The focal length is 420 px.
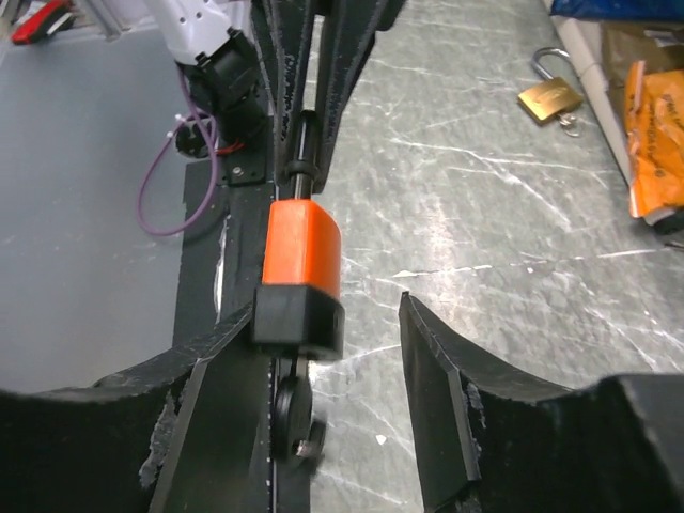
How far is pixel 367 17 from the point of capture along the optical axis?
0.423 ft

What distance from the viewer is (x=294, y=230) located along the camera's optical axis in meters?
0.117

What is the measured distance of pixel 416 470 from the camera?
40.0 centimetres

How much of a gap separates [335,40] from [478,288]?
38.3cm

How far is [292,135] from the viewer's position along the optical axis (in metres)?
0.140

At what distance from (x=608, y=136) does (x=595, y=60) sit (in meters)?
0.110

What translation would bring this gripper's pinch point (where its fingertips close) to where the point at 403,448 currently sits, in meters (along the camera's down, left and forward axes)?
(0.172, -0.058, 0.260)

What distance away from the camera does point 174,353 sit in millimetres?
92

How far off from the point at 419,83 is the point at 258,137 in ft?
0.799

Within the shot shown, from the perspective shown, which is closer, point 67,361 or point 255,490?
point 255,490

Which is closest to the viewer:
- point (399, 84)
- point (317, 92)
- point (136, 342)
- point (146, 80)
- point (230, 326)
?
point (230, 326)

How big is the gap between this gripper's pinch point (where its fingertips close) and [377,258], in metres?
0.351

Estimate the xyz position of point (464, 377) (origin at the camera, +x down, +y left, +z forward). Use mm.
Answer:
(23, -21, 77)

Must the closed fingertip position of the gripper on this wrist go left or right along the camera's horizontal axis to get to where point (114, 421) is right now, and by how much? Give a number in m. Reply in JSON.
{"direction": "left", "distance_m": 0.023}

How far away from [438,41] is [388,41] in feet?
0.252

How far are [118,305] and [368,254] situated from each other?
0.311 meters

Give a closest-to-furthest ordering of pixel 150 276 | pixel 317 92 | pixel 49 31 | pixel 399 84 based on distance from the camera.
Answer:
pixel 317 92
pixel 150 276
pixel 399 84
pixel 49 31

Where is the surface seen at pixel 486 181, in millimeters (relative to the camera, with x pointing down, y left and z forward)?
(-91, -171, 523)

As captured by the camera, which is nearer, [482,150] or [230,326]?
[230,326]

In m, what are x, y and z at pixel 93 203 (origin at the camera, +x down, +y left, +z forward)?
(-0.071, 0.358, 0.581)

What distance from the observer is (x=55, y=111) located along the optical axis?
670 mm

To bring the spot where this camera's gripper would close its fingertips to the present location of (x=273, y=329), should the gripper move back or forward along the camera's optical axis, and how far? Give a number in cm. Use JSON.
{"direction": "back", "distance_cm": 4.3}

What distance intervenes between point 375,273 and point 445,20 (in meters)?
0.435

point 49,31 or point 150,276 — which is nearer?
point 150,276

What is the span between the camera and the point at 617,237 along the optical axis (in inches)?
18.60

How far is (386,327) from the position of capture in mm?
462

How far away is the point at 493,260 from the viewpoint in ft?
1.573
